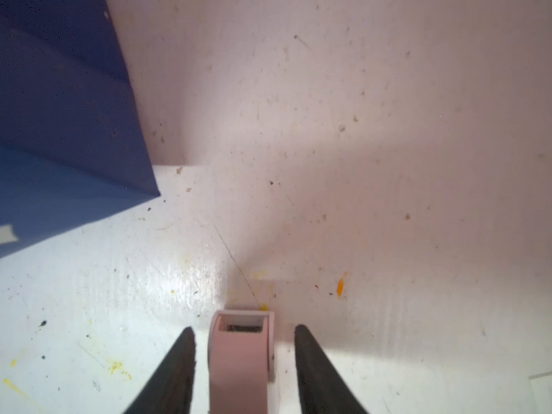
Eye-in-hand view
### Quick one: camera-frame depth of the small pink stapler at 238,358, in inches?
That's 3.3 inches.

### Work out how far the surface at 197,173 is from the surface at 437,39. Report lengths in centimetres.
I get 11.1 centimetres.

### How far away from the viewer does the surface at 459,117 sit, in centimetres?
It's 10.4 centimetres away.

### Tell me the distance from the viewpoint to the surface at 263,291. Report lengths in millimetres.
115 millimetres.

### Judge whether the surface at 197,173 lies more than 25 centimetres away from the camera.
no

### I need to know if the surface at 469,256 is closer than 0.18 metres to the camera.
yes

